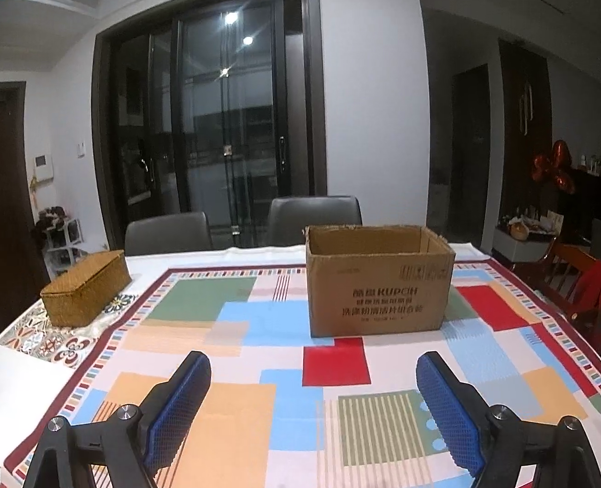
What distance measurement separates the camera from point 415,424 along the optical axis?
0.268 metres

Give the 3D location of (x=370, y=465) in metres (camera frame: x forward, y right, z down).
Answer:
(0.226, 0.073, 0.233)

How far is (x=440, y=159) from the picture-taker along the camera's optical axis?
132.99 inches

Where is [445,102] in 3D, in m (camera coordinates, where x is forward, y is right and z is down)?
(3.049, 1.856, -1.934)

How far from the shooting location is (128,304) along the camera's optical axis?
59.1 centimetres

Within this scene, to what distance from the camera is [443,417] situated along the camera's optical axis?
73mm

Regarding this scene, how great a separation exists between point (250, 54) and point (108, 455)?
1.845m

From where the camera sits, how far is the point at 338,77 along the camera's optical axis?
4.399 feet

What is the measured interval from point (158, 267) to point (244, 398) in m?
0.619

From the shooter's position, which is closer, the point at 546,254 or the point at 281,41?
the point at 546,254

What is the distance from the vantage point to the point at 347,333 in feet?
1.459

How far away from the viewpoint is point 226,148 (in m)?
1.621

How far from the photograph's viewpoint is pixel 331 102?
139.3 cm

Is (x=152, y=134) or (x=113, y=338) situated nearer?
(x=113, y=338)

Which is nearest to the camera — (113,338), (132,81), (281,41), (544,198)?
(113,338)

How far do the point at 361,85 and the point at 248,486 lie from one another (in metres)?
1.638

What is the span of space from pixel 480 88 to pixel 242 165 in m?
2.661

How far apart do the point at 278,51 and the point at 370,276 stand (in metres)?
1.557

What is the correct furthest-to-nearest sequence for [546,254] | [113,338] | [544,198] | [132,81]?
[544,198]
[132,81]
[546,254]
[113,338]

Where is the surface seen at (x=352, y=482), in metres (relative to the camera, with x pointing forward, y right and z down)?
(0.209, 0.051, 0.240)

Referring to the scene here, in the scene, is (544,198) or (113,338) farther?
(544,198)

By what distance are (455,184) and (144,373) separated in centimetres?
381.8

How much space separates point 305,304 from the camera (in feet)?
1.829
